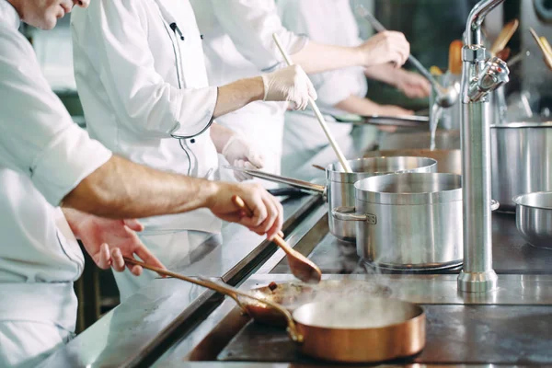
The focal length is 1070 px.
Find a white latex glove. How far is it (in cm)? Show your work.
Pixel: (289, 86)
Opposite edges: (262, 80), (316, 93)
Apparent size = sqrt((316 - 262)^2 + (93 - 80)^2) = 56 px
Actual size: about 12.6 cm
Distance from the camera = focal length * actual size / apparent size = 1070 * 12.6 / 56 = 240.8 cm
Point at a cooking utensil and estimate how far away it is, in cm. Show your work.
Pixel: (340, 324)
Opposite edges: (125, 260), (423, 343)
Apparent size = sqrt((423 - 125)^2 + (343 - 260)^2) = 309 px
Actual size: about 41.5 cm
Distance from the camera = focal length * actual size / apparent size = 1070 * 41.5 / 309 = 143.7 cm
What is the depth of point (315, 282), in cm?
170.7
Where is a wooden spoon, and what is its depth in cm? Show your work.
Pixel: (293, 255)
Opposite edges: (233, 196), (318, 281)
Apparent size = sqrt((318 - 233)^2 + (281 - 196)^2) = 120 px
Actual size: about 19.5 cm
Distance from the camera = focal length * actual size / apparent size = 1070 * 19.5 / 120 = 173.9 cm
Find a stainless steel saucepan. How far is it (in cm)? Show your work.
Pixel: (347, 182)
Opposite edges: (229, 167), (435, 166)
Apparent size = sqrt((435 - 229)^2 + (167 - 166)^2) = 206 px
Actual size: about 40.1 cm
Distance from the camera = focal length * actual size / apparent size = 1070 * 40.1 / 206 = 208.3 cm
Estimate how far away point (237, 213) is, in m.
1.654
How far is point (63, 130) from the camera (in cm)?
153.3
